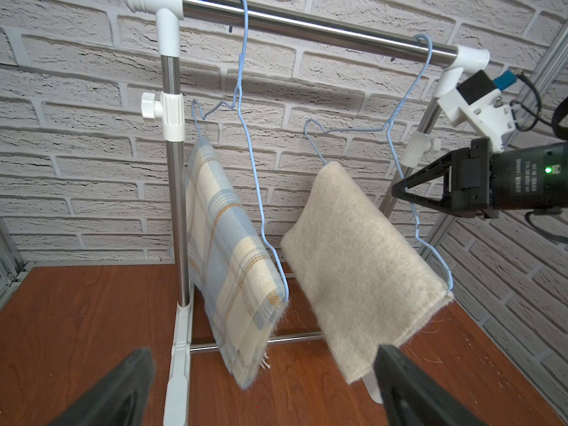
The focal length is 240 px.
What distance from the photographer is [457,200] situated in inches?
10.74

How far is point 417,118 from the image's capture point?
60.5 cm

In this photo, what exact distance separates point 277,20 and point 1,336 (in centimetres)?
66.3

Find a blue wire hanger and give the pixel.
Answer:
(355, 130)

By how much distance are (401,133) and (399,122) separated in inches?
1.10

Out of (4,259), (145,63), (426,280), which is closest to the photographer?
(426,280)

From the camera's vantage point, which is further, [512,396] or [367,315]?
[512,396]

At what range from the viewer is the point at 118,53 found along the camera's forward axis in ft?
1.306

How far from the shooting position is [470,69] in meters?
0.339

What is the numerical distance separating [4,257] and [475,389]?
1050mm

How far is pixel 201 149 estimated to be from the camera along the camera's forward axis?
42.3 centimetres

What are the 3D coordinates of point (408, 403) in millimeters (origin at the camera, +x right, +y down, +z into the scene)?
(38, 55, 76)

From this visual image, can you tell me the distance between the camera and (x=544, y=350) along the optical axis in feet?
1.940

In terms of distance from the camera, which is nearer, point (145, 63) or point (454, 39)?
point (145, 63)

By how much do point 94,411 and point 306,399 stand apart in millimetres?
467

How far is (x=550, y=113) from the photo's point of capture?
0.599 metres

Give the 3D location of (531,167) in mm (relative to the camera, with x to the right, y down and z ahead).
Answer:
(229, -39, 243)

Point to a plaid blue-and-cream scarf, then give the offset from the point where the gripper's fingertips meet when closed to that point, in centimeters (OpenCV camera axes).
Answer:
(225, 258), offset (-7.5, 0.7, 23.6)

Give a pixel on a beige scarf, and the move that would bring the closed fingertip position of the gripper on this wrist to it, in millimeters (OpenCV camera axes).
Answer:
(362, 265), offset (122, 20, 268)

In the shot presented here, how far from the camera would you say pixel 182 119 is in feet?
0.946
